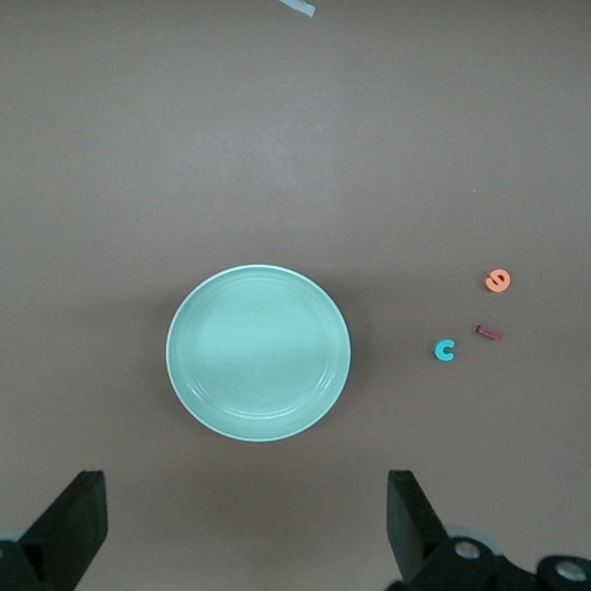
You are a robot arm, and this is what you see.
Determine the physical width of the green plate. A rough figure will do.
197 millimeters.
Where along the depth axis is the green plate, counting from the camera? A rough figure will do.
534 millimeters.
